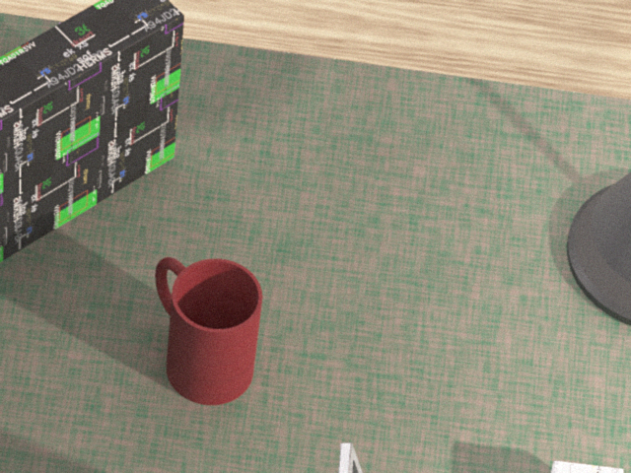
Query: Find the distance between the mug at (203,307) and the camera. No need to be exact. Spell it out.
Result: Two hundred thirty-one centimetres
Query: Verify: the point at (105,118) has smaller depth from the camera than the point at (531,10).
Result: Yep
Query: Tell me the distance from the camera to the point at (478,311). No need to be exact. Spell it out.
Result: Two hundred thirty-eight centimetres
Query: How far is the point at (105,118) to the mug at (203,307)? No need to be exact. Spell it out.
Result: Seventeen centimetres
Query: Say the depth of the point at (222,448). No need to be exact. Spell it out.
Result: Two hundred twenty-eight centimetres
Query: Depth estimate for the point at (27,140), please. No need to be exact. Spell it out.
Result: Two hundred twenty-seven centimetres
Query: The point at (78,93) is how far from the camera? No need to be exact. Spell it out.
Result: Two hundred twenty-seven centimetres
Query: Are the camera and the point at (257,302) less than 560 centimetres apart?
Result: Yep
